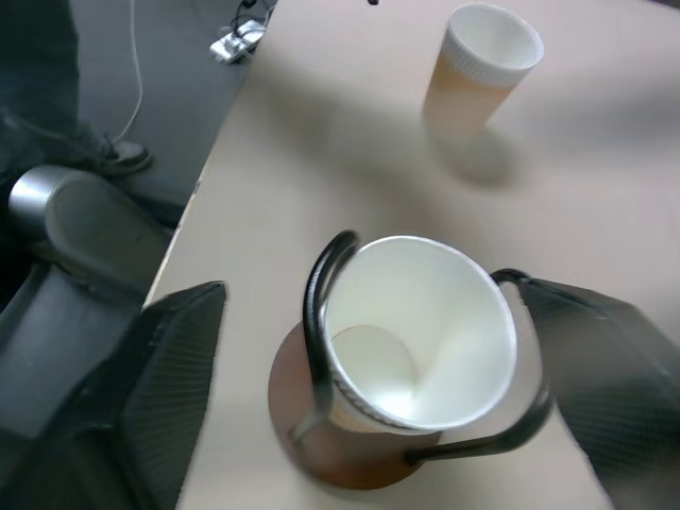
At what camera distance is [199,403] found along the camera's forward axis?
0.081 meters

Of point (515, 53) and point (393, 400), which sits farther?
point (515, 53)

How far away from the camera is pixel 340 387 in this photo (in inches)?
5.26

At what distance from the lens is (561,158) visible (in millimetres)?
362

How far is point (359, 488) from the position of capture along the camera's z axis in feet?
0.688

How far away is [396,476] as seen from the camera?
215 millimetres

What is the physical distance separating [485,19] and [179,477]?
361mm

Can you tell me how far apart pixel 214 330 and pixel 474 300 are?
0.372 ft

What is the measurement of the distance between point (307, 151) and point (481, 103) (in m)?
0.136

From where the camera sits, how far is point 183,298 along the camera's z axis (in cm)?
8.5

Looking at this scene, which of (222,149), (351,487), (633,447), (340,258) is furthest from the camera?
(222,149)

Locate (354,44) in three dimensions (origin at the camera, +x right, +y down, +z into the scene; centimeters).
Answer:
(1.8, -19.9, 39.3)

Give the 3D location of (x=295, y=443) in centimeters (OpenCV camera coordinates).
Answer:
(-2.0, 9.7, 21.5)

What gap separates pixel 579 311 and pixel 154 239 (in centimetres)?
37.9

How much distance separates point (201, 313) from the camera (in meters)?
0.086

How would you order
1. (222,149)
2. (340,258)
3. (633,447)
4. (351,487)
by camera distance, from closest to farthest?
1. (633,447)
2. (340,258)
3. (351,487)
4. (222,149)

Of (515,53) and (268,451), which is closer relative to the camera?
(268,451)

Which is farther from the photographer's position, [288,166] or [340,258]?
[288,166]

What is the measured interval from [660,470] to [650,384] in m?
0.013

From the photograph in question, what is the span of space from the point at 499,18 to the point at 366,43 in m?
0.126

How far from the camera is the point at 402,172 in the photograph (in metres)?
0.325

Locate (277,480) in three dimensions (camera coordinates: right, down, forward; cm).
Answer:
(-2.9, 11.3, 21.0)

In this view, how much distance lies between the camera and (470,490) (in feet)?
0.732
